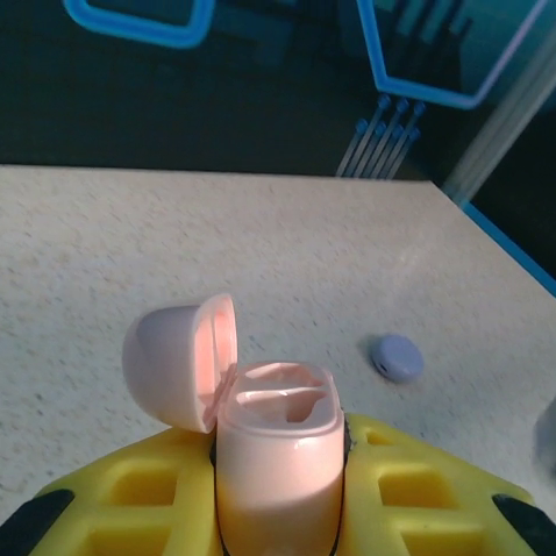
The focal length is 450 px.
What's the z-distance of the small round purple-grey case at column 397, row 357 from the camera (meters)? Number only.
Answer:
0.413
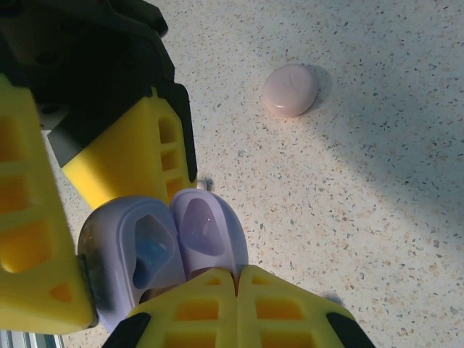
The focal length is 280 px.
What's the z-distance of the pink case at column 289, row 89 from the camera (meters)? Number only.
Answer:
0.245
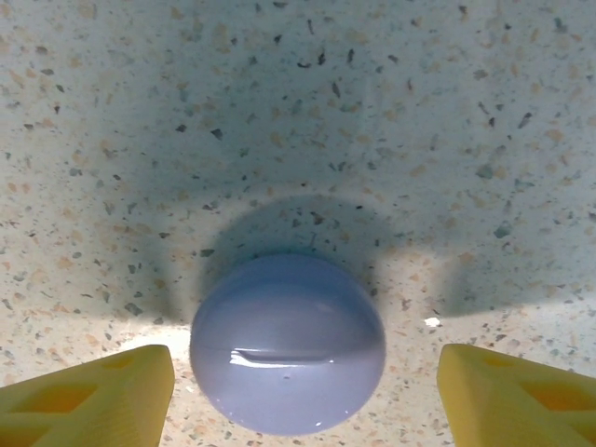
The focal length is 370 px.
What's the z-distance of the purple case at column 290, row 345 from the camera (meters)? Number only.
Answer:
0.084
